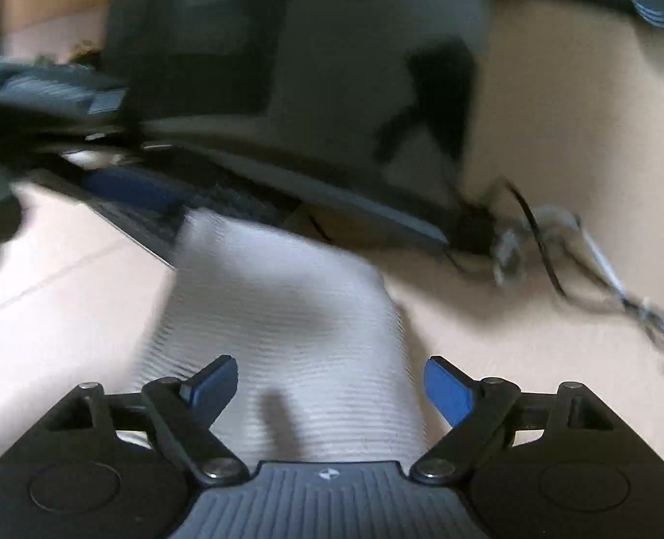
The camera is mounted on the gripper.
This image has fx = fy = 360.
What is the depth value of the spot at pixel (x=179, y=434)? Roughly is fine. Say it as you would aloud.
seven centimetres
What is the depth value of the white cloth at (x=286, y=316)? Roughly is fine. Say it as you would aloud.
nineteen centimetres
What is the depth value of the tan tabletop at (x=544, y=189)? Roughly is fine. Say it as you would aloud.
thirty-four centimetres
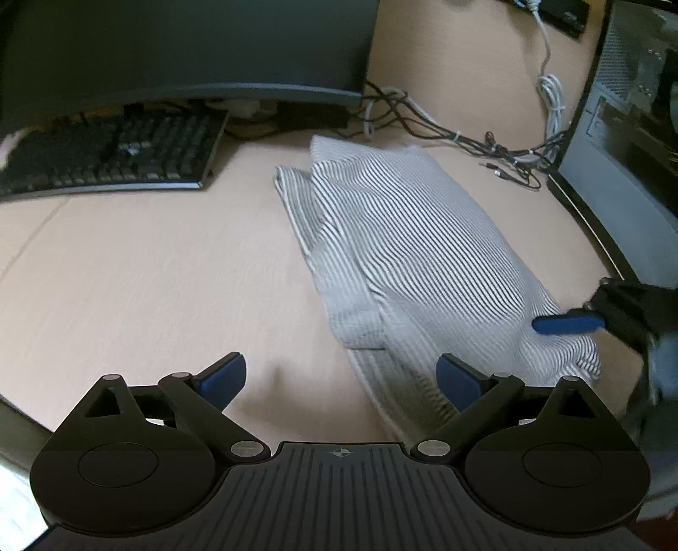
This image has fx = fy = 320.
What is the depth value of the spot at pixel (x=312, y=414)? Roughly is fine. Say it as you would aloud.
eighteen centimetres
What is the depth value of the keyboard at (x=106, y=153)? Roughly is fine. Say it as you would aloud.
twenty-nine centimetres
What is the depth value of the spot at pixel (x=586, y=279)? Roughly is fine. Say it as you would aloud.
thirty-one centimetres
